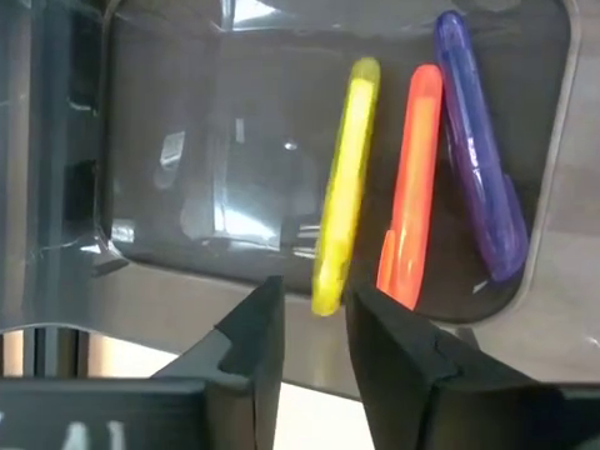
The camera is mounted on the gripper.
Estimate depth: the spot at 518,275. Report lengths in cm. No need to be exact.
15 cm.
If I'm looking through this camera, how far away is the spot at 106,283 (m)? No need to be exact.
0.18 m.
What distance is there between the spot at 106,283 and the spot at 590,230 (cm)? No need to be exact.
20 cm.
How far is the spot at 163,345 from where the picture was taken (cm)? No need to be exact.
18 cm.
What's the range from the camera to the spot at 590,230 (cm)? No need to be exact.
14 cm.
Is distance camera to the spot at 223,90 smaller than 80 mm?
No.
